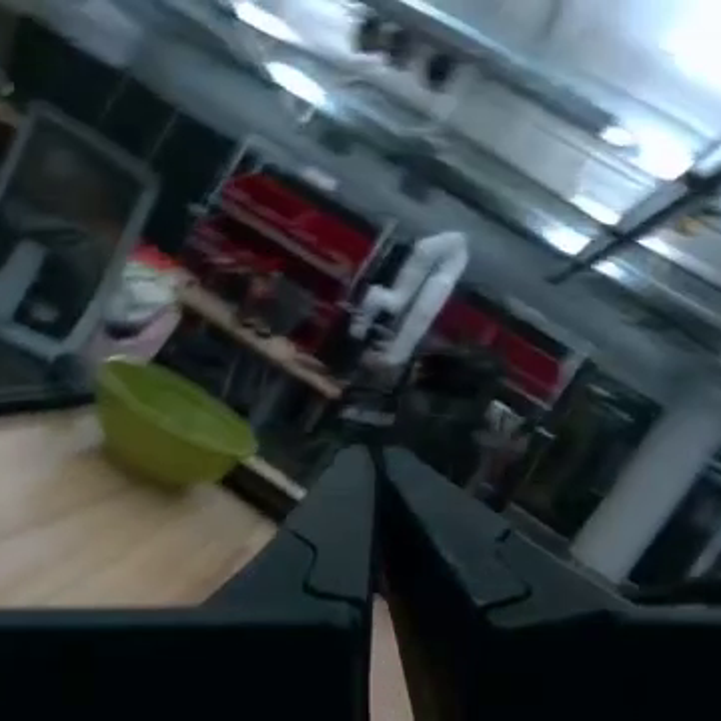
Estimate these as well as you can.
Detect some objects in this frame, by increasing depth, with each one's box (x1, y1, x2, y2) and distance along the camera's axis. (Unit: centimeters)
1. green bowl: [96, 358, 258, 489]; 63.1 cm
2. wooden workbench: [176, 280, 342, 401]; 275.7 cm
3. red tool cabinet: [190, 152, 393, 350]; 389.7 cm

